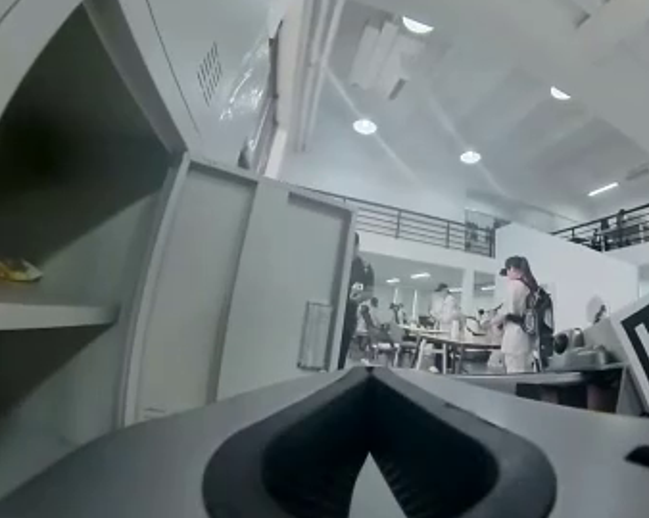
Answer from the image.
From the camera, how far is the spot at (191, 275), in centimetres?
It's about 36.5 centimetres away.
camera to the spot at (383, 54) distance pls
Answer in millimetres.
Depth: 3725 millimetres.
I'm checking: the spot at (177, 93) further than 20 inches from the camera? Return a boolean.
false
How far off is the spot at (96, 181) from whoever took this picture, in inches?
I'd estimate 14.4 inches.
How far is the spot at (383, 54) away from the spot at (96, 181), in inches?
Best guess: 184.5 inches.
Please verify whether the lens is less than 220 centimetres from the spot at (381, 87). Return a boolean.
false
